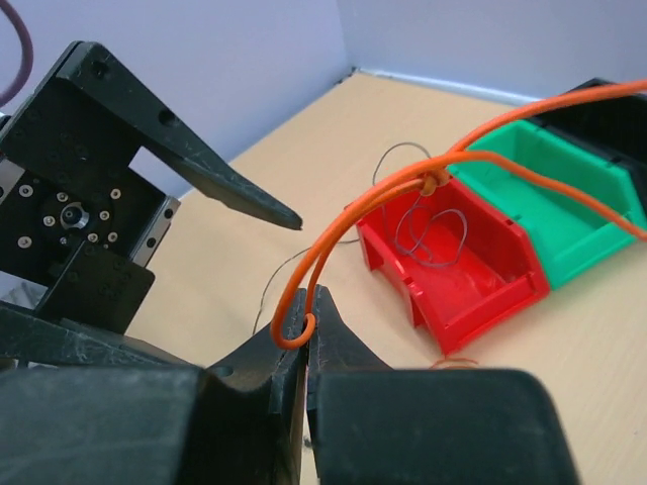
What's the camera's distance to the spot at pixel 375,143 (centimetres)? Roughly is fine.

approximately 64 cm

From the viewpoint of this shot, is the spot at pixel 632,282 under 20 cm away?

no

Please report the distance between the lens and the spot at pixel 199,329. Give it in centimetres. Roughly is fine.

approximately 47 cm

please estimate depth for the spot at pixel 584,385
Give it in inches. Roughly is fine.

approximately 13 in

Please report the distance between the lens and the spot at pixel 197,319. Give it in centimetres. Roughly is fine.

approximately 48 cm

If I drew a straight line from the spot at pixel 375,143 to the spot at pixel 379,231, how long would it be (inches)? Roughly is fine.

approximately 9 in

